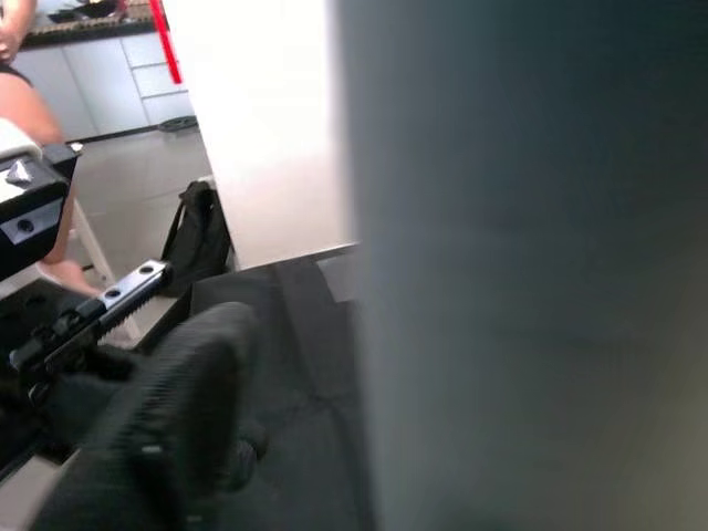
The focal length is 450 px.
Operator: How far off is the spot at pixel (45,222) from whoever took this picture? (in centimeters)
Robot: 15.0 centimeters.
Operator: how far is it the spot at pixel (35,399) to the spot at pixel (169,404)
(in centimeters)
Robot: 12.2 centimeters
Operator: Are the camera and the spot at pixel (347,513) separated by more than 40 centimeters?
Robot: nope
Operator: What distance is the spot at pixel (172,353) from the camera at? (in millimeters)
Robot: The depth is 73 millimeters.
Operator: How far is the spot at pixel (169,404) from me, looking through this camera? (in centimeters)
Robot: Its depth is about 6.2 centimeters.
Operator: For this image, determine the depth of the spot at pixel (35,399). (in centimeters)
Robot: I'd say 15.0 centimeters.
